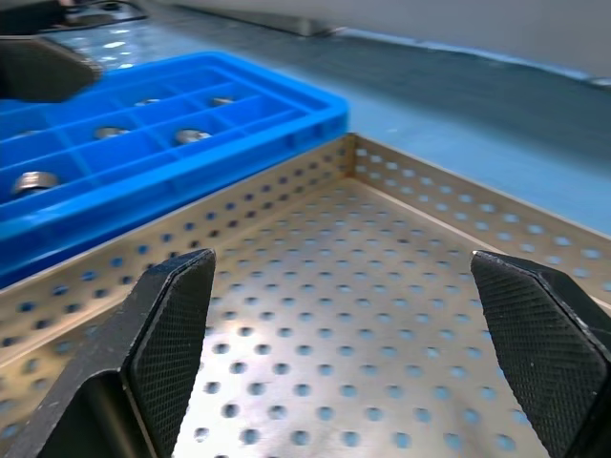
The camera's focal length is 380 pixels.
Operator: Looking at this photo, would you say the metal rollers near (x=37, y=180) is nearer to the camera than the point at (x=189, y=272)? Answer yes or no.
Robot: no
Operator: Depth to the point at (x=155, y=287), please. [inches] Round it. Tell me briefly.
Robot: The range from the camera to the point at (x=155, y=287) is 3in.
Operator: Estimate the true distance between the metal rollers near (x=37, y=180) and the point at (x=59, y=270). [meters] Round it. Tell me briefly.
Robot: The estimated distance from the point at (x=59, y=270) to the metal rollers near (x=37, y=180) is 0.09m.
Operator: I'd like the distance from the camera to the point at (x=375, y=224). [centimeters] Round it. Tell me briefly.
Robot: The point at (x=375, y=224) sits 26cm from the camera.
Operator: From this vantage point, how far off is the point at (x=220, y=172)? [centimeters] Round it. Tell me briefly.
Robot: The point at (x=220, y=172) has a depth from the camera of 23cm.
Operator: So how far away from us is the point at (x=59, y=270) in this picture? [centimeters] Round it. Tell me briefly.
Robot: The range from the camera to the point at (x=59, y=270) is 18cm.
